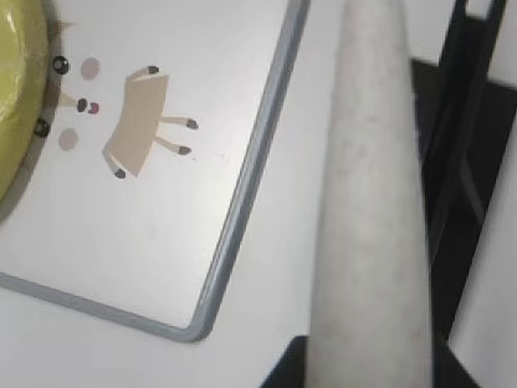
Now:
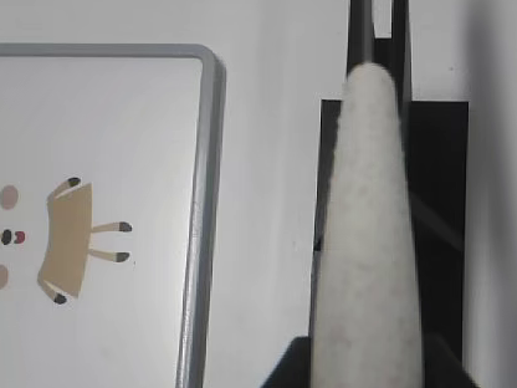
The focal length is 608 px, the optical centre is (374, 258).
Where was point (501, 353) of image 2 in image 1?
[493, 319]
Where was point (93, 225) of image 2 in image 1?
[163, 115]
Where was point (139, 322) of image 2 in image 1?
[186, 213]
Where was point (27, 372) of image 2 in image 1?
[77, 231]
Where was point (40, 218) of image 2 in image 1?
[116, 95]
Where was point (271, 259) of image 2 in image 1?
[315, 187]
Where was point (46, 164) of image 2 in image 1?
[131, 47]
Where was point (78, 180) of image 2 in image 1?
[157, 70]
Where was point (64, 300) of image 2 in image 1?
[123, 175]
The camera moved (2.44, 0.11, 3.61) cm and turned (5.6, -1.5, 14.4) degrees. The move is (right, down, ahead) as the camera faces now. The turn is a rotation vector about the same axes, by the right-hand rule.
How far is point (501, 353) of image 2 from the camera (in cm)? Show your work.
In image 1: (493, 319)
Lens distortion: small
Corrected for the turn = (493, 319) rotated by (-5.6, 1.5, -14.4) degrees = (530, 345)
Shift in x = 530 - 501 = 29 px
Pixels from centre = 530 - 374 = 156 px
Depth = (focal length * move right - pixels from centre * move ahead) / shift = (608 * 2.44 - 156 * 3.61) / 29 = (1483.52 - 563.16) / 29 = 920.36 / 29 = 31.7 cm
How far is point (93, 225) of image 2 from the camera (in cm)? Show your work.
In image 1: (163, 115)
Lens distortion: small
Corrected for the turn = (163, 115) rotated by (-5.6, 1.5, -14.4) degrees = (162, 230)
Shift in x = 162 - 93 = 69 px
Pixels from centre = 162 - 374 = -212 px
Depth = (focal length * move right - pixels from centre * move ahead) / shift = (608 * 2.44 - (-212) * 3.61) / 69 = (1483.52 - (-765.32)) / 69 = 2248.84 / 69 = 32.6 cm
